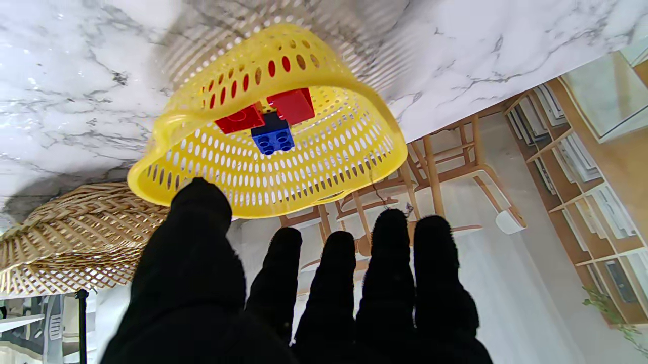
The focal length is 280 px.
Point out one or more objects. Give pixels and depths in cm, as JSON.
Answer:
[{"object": "yellow plastic basket", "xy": [324, 167], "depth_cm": 26.6}, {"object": "blue block", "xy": [272, 137], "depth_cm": 23.0}]

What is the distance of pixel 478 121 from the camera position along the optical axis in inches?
25.69

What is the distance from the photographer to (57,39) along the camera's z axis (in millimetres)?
141

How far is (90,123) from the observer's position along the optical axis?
20.1 cm

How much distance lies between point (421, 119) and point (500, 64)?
0.275 feet

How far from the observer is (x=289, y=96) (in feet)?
0.58

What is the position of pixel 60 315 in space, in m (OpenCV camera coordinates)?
(-1.295, 0.615, 1.365)

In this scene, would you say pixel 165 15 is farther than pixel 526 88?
No

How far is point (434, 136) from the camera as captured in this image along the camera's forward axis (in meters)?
0.66

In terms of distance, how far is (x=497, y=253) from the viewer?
1.853ft

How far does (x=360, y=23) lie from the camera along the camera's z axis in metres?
0.17

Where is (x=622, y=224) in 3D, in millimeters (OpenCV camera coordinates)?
(557, 57, 494)

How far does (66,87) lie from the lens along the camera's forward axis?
16.8 centimetres

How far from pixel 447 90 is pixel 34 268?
0.58 meters

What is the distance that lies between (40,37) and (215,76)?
0.294 ft

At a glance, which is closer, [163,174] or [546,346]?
[163,174]

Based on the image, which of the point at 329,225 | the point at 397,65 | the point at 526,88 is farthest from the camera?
the point at 329,225

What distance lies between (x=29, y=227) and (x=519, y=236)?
75.8 cm
